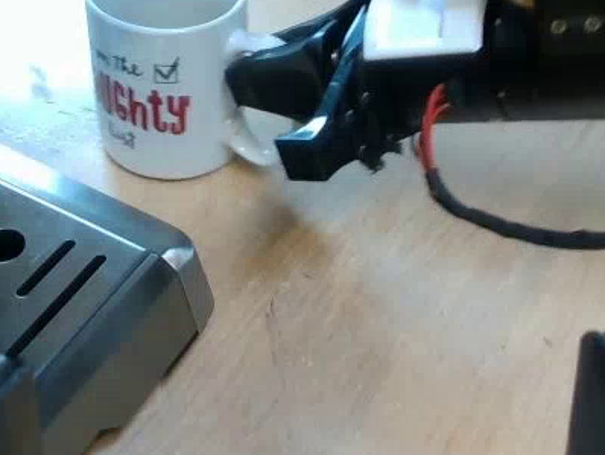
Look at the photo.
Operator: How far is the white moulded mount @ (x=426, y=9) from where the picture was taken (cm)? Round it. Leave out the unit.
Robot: 36
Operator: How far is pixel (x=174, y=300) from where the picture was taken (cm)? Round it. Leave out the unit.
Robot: 38
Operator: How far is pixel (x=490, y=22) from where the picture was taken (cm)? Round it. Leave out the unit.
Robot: 34
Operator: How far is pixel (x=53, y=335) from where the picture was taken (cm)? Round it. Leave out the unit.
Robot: 35
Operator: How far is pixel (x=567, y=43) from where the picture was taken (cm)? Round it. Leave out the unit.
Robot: 31
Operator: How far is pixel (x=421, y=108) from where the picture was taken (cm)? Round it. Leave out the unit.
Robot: 37
